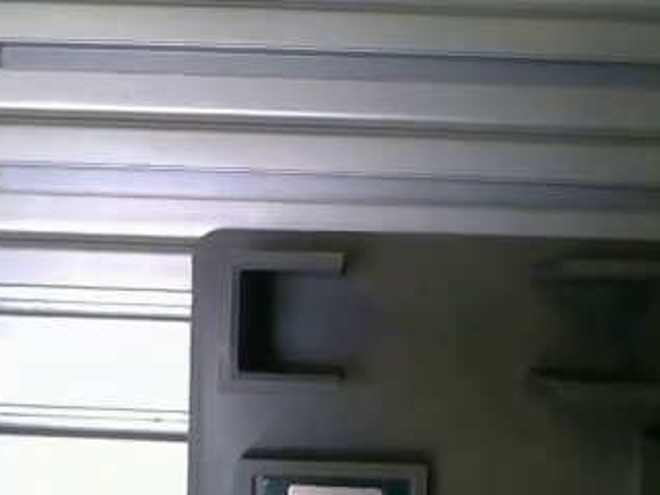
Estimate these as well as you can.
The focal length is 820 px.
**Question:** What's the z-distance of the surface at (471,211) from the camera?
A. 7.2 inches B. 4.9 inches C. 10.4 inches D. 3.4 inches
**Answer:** C

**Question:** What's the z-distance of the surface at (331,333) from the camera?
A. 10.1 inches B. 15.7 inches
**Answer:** A

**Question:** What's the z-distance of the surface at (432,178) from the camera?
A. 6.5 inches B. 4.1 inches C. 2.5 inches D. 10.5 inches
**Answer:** D

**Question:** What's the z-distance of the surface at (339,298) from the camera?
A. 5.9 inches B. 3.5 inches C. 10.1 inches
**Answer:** C

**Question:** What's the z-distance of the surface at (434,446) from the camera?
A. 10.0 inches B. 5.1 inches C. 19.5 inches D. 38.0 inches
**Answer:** A

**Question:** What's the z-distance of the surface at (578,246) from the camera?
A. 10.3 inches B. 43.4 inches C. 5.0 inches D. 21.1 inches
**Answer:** A

